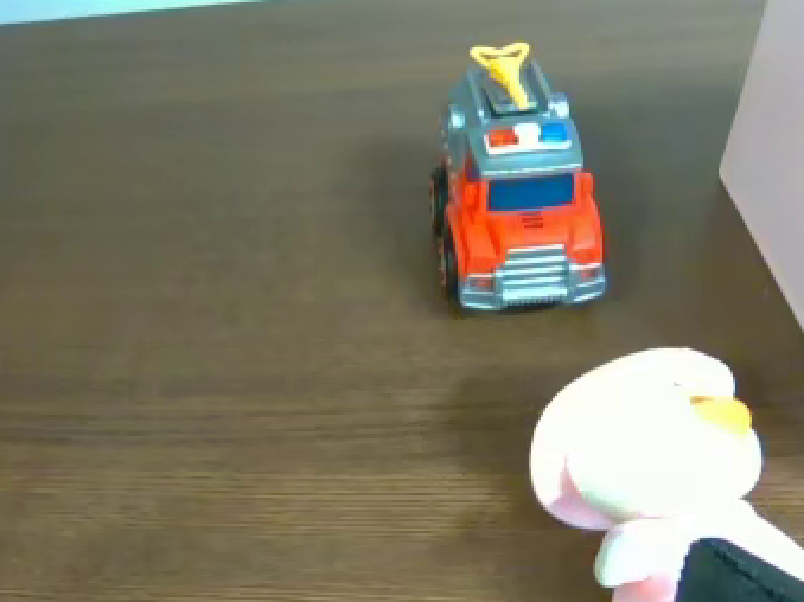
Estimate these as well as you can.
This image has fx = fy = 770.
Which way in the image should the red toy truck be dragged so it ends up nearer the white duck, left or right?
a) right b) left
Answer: a)
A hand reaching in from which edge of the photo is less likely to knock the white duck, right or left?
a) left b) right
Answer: a)
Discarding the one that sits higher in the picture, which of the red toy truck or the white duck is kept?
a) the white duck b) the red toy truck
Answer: a)
